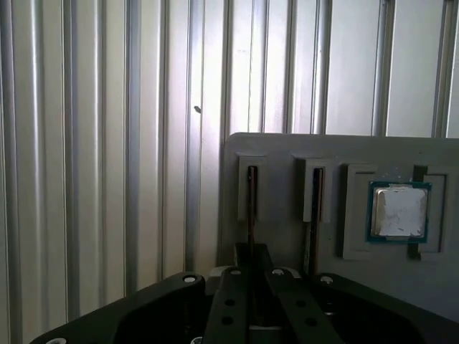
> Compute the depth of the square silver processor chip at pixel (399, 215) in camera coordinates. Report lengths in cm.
The depth is 17 cm.
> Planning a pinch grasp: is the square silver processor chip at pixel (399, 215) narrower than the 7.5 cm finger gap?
Yes.
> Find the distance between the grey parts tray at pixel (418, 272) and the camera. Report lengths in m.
Maybe 0.18 m.
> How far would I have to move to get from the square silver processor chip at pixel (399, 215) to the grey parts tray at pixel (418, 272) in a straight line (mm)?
About 47 mm.
